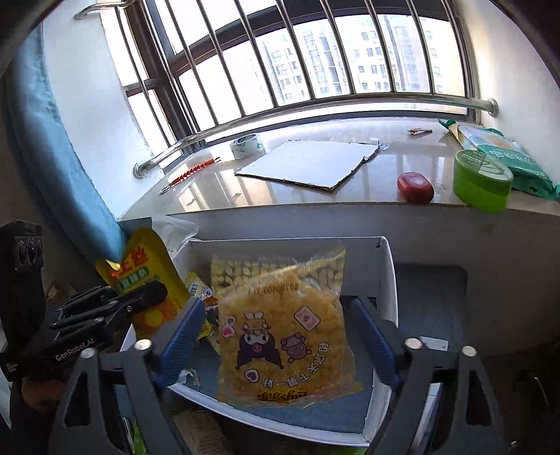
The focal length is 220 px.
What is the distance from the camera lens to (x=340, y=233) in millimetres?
315

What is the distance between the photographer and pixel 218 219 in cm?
39.2

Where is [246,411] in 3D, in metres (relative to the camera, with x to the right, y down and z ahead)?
(-0.039, 0.221, 0.217)

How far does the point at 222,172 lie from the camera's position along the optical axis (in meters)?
0.54

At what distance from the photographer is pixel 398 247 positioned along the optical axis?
296 mm

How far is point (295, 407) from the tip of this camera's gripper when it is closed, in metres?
0.19

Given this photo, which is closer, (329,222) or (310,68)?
(329,222)

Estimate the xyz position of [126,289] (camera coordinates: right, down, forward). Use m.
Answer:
(-0.145, 0.046, 0.170)

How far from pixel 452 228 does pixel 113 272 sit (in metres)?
0.42

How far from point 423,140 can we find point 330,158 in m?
0.26

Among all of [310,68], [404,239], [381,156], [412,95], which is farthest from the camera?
[310,68]

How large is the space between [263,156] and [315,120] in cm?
34.5

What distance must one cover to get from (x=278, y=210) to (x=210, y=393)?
0.978ft

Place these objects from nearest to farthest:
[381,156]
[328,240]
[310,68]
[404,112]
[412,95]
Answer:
[328,240], [381,156], [412,95], [310,68], [404,112]

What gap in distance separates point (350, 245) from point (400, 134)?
41.4 cm

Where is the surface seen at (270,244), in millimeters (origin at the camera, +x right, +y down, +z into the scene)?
(-7, 2, 272)

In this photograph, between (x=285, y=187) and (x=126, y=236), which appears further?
(x=126, y=236)

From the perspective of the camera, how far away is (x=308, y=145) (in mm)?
495

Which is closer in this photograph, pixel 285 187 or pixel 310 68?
pixel 285 187

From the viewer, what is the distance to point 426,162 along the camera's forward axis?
308mm

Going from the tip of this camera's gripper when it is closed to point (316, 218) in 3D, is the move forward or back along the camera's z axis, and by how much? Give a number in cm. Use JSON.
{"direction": "forward", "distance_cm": 18.7}

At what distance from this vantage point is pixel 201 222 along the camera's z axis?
16.28 inches

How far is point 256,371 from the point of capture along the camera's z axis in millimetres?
120

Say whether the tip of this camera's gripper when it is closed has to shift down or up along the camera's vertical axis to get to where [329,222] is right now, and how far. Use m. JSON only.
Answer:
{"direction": "up", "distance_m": 0.066}

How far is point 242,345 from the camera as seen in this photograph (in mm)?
125

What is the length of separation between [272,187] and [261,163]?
14.0 cm

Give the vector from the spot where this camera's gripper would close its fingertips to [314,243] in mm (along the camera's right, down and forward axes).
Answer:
(44, -35, 121)
